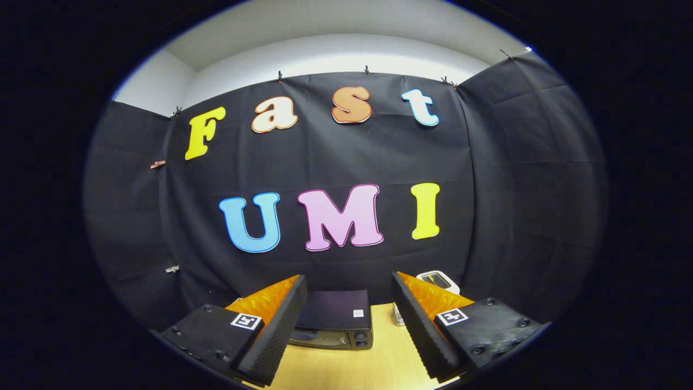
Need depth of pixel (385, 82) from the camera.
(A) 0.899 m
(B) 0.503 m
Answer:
A
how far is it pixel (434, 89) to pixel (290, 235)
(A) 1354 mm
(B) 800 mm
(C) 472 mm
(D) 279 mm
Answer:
A
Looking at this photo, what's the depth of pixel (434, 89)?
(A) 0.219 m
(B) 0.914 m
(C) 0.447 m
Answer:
B
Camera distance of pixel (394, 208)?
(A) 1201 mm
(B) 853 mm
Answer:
B
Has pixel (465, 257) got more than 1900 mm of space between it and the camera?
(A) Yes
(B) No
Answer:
B
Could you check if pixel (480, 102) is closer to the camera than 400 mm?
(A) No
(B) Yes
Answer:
A
